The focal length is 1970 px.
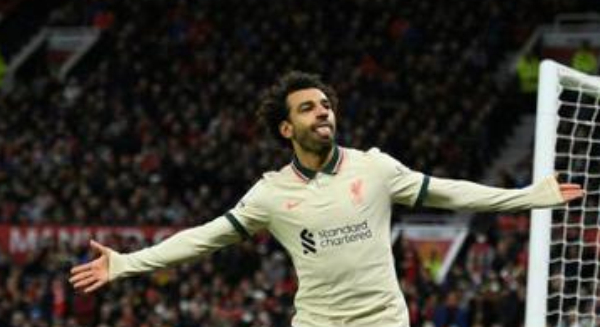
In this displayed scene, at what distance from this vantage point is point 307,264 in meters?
8.44

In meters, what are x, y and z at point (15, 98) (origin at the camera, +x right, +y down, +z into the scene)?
(-5.69, -1.31, 39.59)

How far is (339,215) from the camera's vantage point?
8394 millimetres

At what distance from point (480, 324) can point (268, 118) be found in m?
20.8

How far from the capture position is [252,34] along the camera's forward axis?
39461 millimetres

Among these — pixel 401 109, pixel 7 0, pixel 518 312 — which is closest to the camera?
pixel 518 312

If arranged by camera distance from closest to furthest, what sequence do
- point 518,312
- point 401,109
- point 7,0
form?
point 518,312, point 401,109, point 7,0

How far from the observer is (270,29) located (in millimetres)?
39022

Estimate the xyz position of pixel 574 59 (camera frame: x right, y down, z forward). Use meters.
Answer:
(5.08, -1.93, 36.53)

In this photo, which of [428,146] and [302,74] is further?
[428,146]

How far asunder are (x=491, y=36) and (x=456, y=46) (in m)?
0.70

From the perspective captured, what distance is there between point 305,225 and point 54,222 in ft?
86.7

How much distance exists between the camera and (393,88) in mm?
35893

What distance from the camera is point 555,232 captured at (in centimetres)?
2778

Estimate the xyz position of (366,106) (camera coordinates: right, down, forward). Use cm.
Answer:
(119, -102, 3548)

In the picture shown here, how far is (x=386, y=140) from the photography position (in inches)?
1338

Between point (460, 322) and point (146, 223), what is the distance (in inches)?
274

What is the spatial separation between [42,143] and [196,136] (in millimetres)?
3151

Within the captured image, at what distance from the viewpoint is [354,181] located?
8469 millimetres

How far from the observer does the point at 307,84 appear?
845cm

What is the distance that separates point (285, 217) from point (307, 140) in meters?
0.35

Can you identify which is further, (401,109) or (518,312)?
(401,109)

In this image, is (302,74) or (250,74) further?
(250,74)
